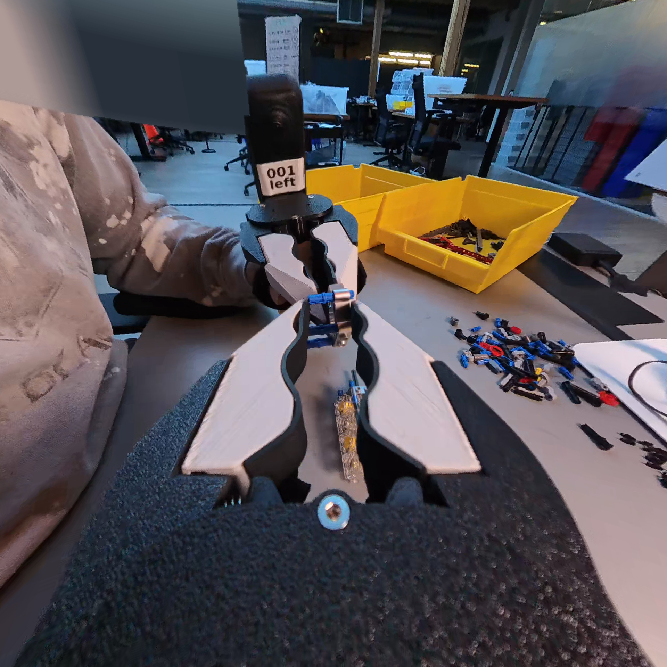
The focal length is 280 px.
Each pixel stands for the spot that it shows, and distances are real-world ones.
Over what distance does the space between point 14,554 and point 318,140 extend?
335.5cm

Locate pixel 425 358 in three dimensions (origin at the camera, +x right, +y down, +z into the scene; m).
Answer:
(0.032, 0.009, 0.096)

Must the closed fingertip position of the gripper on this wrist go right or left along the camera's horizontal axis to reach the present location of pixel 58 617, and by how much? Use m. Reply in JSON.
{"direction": "left", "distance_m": 0.042}

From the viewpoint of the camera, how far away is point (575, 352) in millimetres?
317

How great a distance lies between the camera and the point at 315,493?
8.06 inches

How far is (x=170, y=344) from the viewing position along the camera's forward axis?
12.54 inches

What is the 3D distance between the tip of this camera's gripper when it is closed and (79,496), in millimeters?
226

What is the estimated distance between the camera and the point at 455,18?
3.824m

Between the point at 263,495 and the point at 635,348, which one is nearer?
the point at 263,495

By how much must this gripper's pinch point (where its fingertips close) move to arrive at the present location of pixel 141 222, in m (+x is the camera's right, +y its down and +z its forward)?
(-0.222, -0.115, 0.171)

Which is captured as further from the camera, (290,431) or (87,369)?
(87,369)

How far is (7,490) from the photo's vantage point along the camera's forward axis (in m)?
0.159

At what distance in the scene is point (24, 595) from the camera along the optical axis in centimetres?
15.8

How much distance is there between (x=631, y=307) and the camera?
1.359ft

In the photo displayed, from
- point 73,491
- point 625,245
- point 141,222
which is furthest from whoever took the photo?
point 625,245

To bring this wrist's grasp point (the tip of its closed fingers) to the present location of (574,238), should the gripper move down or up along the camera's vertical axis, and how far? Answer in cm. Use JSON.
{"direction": "up", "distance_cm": 17.4}

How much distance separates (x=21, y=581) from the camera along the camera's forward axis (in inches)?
6.40

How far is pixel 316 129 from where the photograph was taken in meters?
2.268

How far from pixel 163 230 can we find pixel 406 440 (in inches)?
14.51

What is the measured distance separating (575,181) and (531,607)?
5.834m

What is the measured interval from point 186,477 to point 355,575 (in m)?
0.040

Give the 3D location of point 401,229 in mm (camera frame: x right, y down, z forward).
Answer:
(130, -199, 535)

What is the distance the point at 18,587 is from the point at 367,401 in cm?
24.2

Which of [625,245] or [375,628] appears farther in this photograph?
[625,245]

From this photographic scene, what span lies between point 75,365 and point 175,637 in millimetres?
244

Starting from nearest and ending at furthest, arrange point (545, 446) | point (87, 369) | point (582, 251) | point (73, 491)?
1. point (73, 491)
2. point (87, 369)
3. point (545, 446)
4. point (582, 251)

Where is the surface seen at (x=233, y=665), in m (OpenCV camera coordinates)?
(-0.013, 0.043, 0.037)
